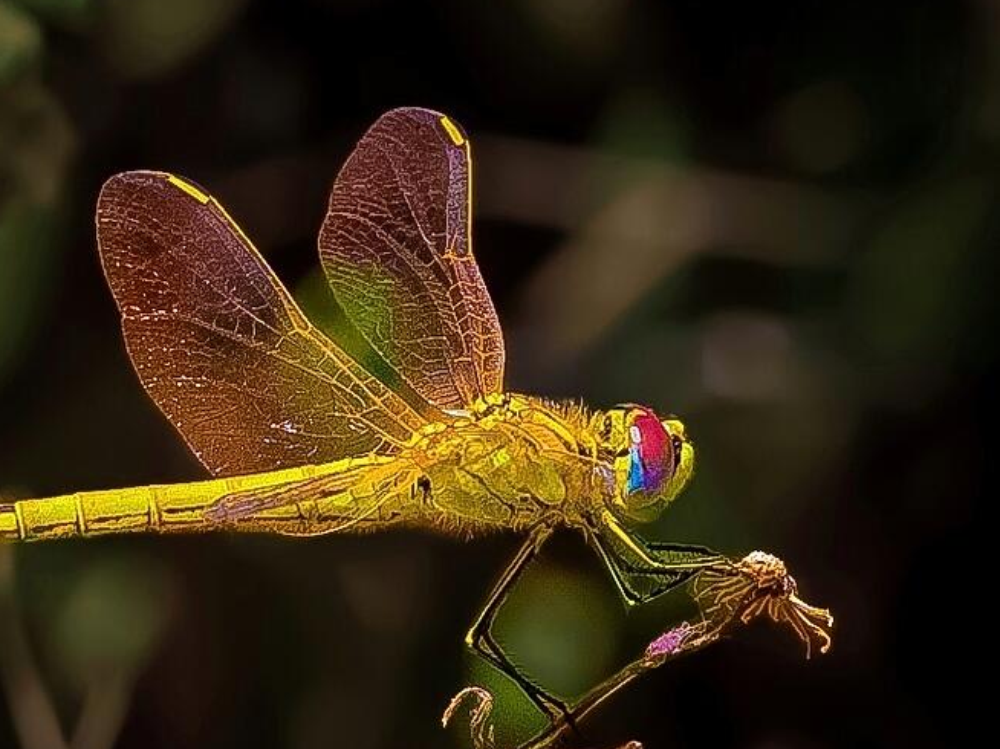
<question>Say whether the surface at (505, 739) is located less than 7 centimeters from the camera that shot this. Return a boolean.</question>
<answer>False</answer>
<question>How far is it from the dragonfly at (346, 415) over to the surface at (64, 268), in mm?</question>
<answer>Around 67 millimeters</answer>
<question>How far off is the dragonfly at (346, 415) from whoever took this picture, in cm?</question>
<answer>Around 15.0 centimeters</answer>
